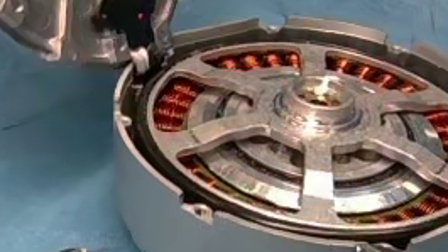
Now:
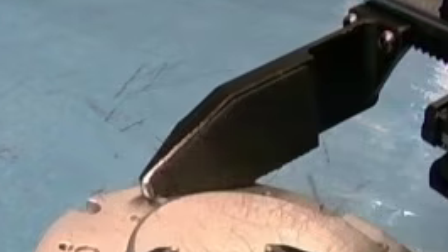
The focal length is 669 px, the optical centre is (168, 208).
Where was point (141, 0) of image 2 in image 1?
out of view
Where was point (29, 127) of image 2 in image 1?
out of view
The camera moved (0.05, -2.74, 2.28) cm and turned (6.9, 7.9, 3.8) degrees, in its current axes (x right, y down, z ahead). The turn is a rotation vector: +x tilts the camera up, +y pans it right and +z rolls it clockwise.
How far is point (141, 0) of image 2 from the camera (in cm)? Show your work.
Match in image 1: out of view, so can't triangulate
Depth: about 41.7 cm
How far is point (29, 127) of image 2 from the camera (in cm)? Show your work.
Match in image 1: out of view, so can't triangulate
Depth: about 26.3 cm
